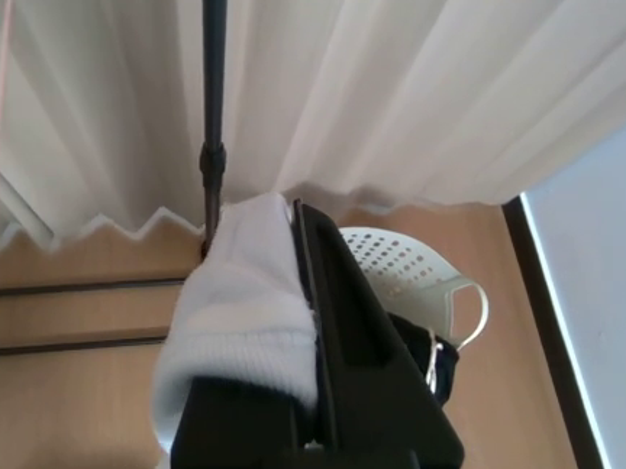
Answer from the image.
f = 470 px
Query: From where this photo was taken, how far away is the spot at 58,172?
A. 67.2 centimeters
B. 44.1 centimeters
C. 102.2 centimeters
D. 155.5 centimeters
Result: C
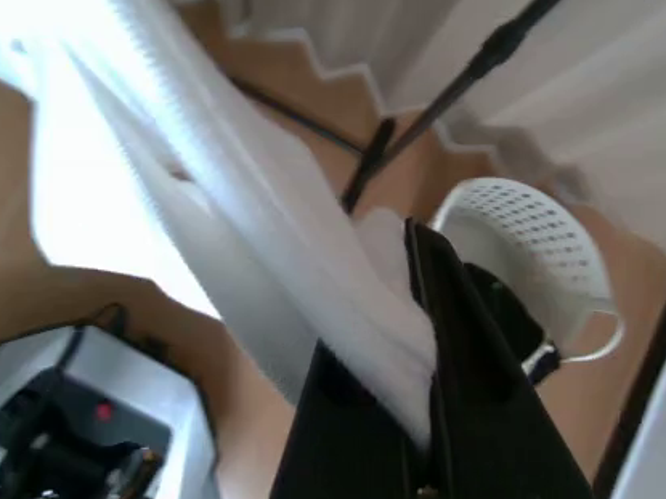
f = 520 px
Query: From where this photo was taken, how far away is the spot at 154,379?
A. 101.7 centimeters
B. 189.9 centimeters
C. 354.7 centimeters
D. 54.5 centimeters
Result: A
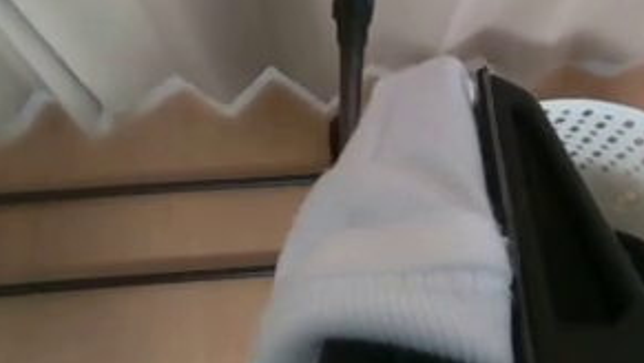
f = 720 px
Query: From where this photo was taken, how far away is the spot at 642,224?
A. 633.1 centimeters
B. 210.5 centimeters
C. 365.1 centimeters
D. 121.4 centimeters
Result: D
